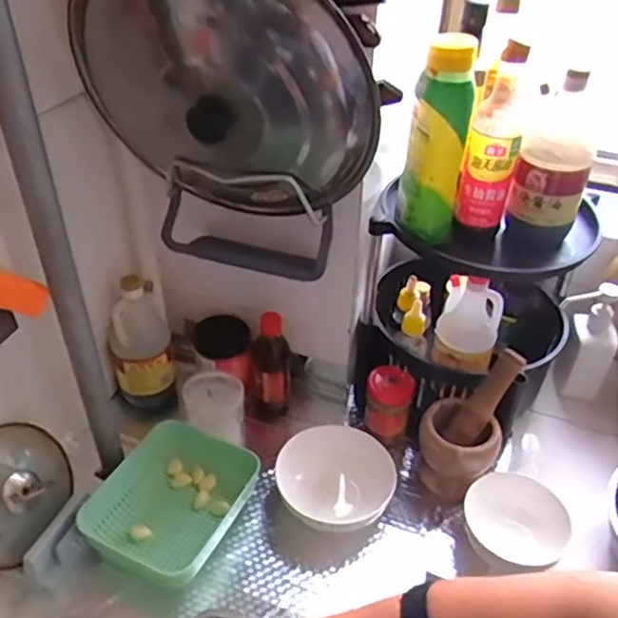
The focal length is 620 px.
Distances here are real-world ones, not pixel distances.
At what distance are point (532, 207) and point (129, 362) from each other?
0.583 meters

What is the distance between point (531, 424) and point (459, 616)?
26.46 inches

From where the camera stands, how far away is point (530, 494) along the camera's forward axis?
2.586ft

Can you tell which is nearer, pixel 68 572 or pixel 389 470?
pixel 68 572

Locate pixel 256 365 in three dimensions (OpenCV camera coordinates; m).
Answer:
(-0.077, 0.083, 0.911)

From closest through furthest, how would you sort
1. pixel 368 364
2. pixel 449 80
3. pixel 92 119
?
1. pixel 449 80
2. pixel 92 119
3. pixel 368 364

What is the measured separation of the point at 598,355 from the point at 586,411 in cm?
9.5

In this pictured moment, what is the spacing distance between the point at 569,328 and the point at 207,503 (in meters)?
0.587

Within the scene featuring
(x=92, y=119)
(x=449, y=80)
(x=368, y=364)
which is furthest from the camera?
(x=368, y=364)

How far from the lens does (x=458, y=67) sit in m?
0.670

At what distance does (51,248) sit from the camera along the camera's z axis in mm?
636

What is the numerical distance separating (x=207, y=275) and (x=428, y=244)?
0.331m

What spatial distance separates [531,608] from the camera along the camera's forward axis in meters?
0.370

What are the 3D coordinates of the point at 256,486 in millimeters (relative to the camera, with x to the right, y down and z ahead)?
(-71, 240, 843)

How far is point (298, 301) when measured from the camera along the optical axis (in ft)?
2.954

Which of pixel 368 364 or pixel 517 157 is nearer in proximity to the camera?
pixel 517 157

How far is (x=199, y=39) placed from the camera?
735 mm

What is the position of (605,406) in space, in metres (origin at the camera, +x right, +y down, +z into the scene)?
(0.470, 0.155, 0.989)

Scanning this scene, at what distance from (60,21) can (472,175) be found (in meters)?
0.493

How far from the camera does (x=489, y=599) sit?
1.262 ft

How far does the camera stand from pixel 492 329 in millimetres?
884

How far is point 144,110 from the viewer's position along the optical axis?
26.39 inches

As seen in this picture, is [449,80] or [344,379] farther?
[344,379]
